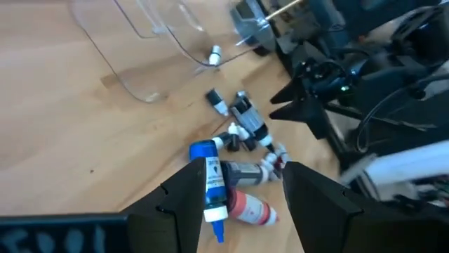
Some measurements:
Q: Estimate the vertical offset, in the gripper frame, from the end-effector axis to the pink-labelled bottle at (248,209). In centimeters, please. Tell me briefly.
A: Moving 11.8 cm down aligns it.
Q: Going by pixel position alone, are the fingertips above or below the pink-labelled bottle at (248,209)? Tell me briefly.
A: The fingertips appear above the pink-labelled bottle at (248,209) in the 2D image.
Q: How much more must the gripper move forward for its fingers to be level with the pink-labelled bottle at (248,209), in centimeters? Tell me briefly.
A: Around 11.3 cm forward.
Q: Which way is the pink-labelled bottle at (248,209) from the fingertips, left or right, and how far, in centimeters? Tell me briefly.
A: 1.5 cm right.
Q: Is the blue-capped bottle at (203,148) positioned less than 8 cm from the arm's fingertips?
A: No
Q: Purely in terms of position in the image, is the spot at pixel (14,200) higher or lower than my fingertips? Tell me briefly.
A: The spot at pixel (14,200) is lower in the image.
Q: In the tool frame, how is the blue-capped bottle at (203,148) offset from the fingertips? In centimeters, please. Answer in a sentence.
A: The gripper should go 3.5 cm left, 4.9 cm down and 12.8 cm forward.
